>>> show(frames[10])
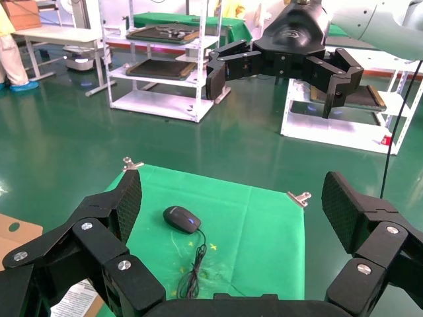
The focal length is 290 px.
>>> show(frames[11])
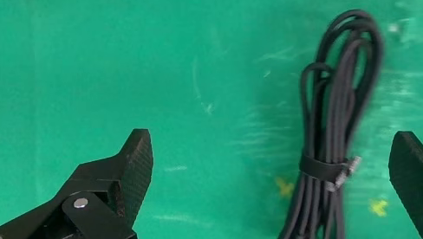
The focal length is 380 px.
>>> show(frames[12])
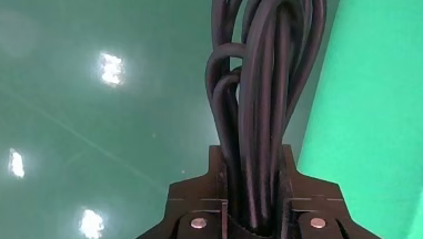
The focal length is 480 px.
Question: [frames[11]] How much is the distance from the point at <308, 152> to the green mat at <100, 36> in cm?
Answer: 18.1 cm

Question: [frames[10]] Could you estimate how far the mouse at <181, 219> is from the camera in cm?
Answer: 72.9 cm

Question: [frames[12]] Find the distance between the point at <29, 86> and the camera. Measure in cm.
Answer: 78.0 cm

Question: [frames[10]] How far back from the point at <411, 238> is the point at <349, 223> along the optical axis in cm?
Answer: 2.4 cm

